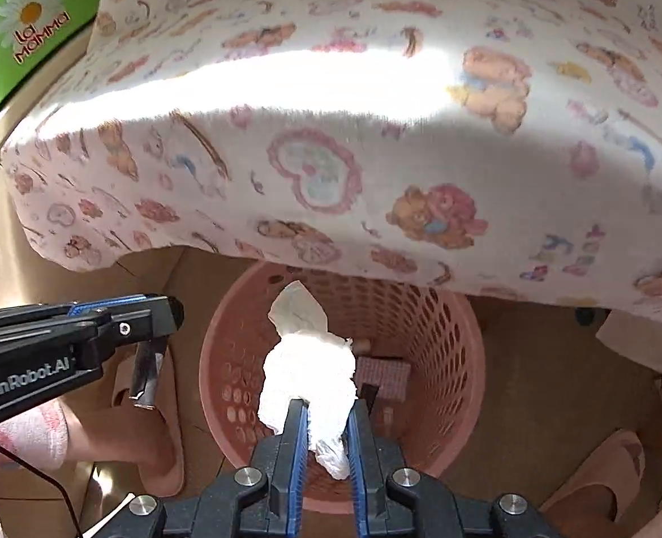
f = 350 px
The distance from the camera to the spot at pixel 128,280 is 51.2 centimeters.
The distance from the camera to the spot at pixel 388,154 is 10.0 centimeters.
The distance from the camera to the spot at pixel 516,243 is 10.4 centimeters.
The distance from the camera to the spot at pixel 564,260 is 10.0 centimeters.
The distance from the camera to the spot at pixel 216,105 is 11.4 centimeters.
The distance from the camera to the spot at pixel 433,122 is 9.0 centimeters.
